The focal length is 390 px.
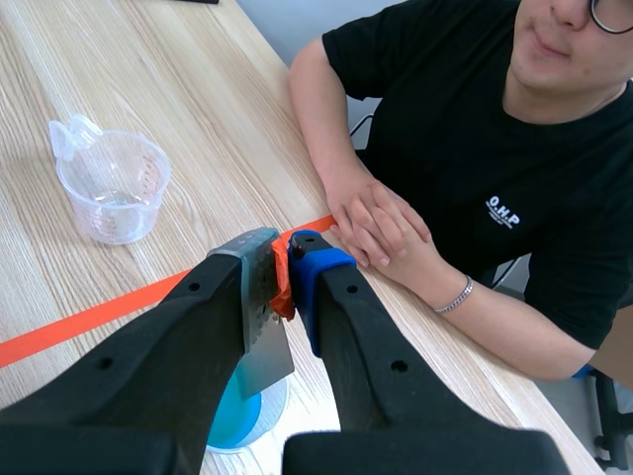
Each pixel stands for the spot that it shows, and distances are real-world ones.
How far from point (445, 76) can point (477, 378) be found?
0.42m

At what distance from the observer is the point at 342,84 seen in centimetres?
63.8

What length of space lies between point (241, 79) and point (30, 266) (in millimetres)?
422

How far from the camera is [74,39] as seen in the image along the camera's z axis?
1.731ft

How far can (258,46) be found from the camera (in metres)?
0.71

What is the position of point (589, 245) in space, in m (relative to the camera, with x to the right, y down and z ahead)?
(0.359, 0.014, 0.514)

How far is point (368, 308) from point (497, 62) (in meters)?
0.54

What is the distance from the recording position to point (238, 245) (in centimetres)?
11.1

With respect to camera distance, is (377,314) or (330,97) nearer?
(377,314)

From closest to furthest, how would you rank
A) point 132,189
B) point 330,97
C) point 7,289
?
point 7,289
point 132,189
point 330,97

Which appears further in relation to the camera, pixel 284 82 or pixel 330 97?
pixel 284 82

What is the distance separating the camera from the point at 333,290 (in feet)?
0.30

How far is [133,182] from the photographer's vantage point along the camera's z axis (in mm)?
423

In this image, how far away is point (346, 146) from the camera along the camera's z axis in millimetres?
578

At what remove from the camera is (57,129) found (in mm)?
364

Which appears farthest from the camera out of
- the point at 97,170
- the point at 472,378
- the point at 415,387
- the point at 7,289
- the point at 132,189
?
the point at 472,378

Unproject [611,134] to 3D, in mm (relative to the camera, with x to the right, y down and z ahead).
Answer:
(364, -128, 481)

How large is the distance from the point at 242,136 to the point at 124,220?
259mm

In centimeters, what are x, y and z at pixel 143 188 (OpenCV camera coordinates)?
(-19.7, -5.2, 42.5)

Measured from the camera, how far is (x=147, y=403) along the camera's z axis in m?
0.07

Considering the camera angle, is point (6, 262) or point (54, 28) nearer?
point (6, 262)

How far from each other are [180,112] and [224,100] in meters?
0.08

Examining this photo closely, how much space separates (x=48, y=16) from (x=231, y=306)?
0.65 meters
